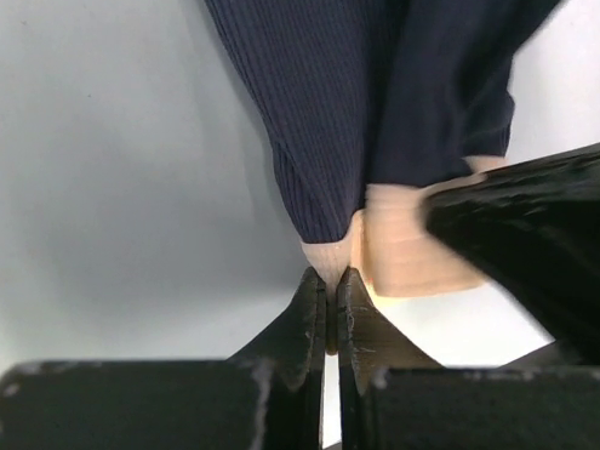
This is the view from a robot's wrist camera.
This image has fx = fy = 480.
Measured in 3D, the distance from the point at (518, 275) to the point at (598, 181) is 33 mm.
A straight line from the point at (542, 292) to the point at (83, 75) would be 125 mm long.
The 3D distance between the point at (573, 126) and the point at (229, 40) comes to 150 mm.
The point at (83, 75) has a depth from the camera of 122 mm.
